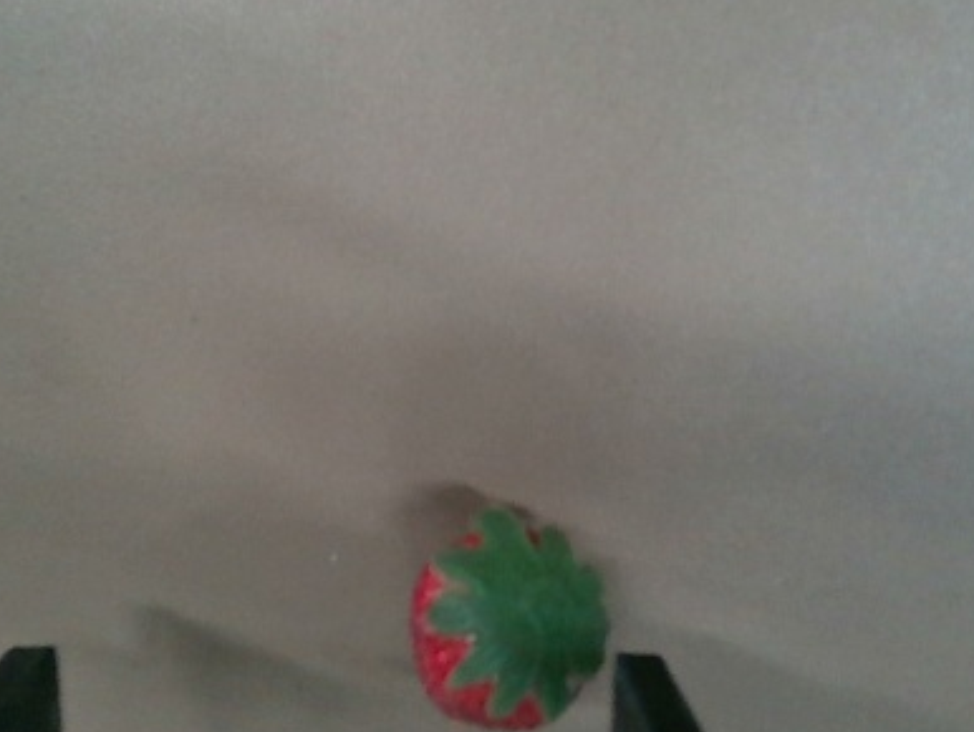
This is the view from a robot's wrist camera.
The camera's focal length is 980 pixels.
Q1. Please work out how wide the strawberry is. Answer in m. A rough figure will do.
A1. 0.03 m.

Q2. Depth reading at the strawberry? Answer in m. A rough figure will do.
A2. 0.14 m.

